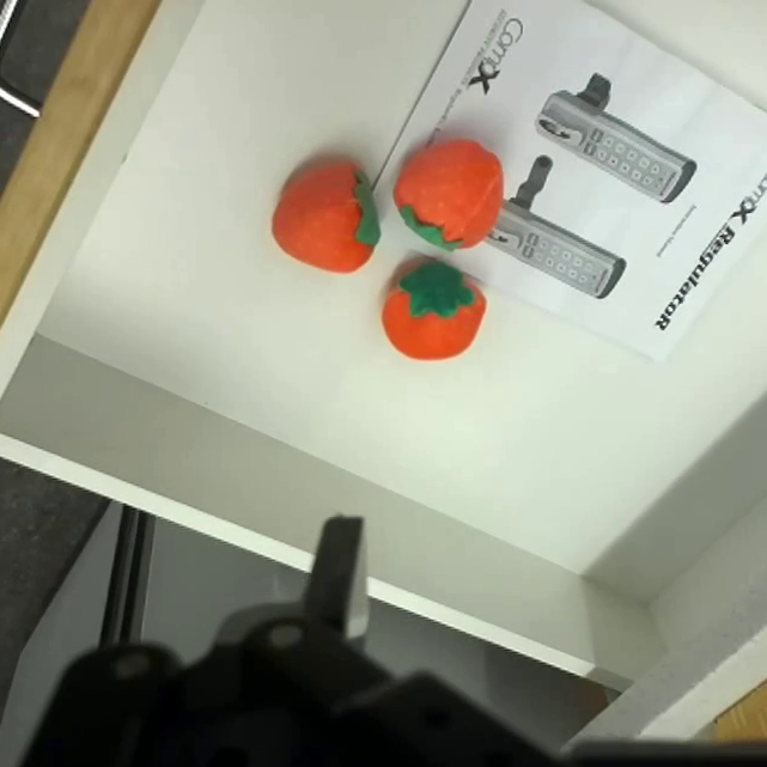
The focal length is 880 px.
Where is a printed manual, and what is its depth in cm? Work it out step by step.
Position in the image: (712, 157)
Endpoints: (524, 302), (659, 48)
Size in pixels = √((659 - 524)² + (302 - 48)²) = 288 px
True size ≈ 14.7 cm
Distance from the camera = focal length × true size / size in pixels = 880 × 14.7 / 288 = 44.9 cm
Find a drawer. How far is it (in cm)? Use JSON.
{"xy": [523, 443], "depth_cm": 56.8}
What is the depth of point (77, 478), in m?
0.43
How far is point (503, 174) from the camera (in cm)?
46.0
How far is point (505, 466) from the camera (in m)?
0.58
